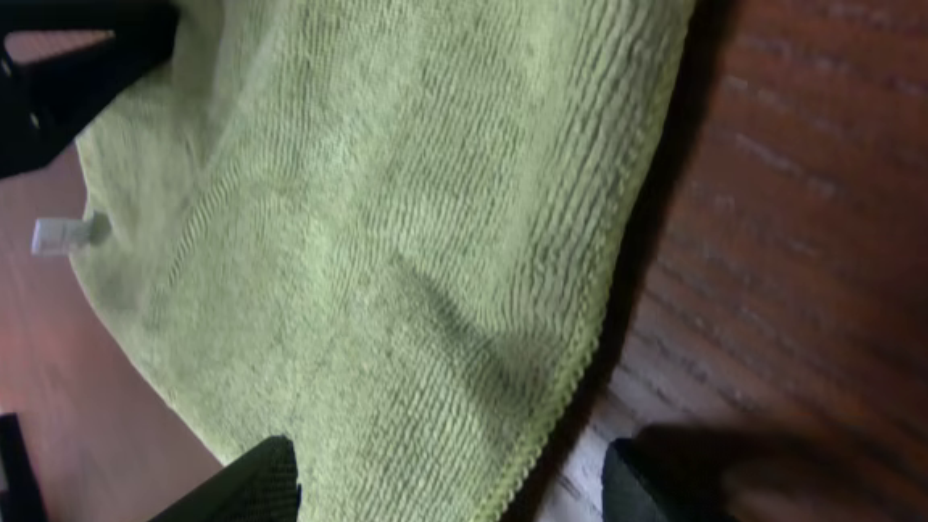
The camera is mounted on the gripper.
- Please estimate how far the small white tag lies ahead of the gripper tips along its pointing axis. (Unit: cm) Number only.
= 19.2
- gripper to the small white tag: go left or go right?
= left
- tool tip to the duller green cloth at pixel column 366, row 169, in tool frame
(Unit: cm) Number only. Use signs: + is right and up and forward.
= -2.1, +4.2, +6.5
